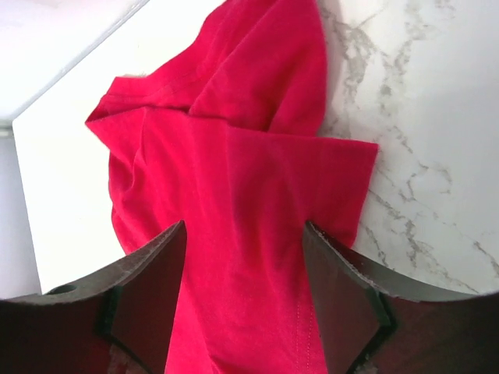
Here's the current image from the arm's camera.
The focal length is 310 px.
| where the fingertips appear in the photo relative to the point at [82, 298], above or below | above |
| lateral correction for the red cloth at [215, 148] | left |
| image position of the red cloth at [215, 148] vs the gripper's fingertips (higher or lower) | higher |
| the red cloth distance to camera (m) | 0.17 |
